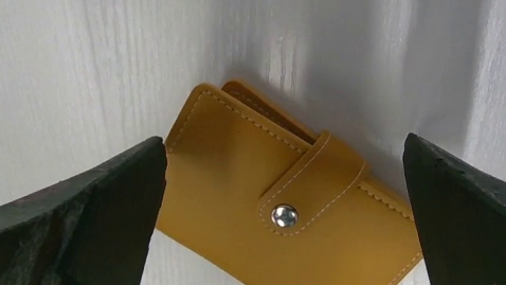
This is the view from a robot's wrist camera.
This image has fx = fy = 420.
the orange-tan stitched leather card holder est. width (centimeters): 10.5
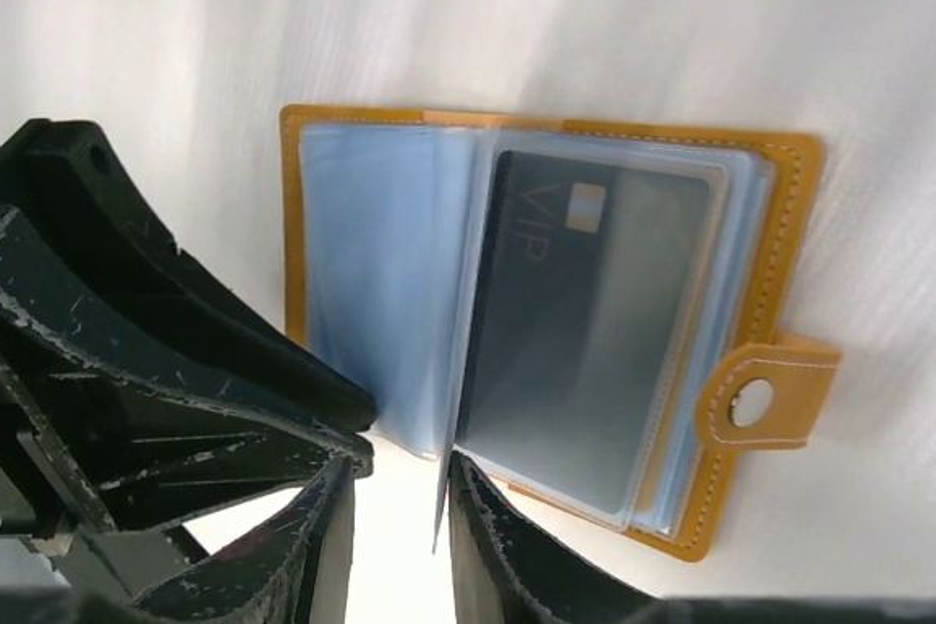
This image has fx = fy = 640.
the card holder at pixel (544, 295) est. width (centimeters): 10.3
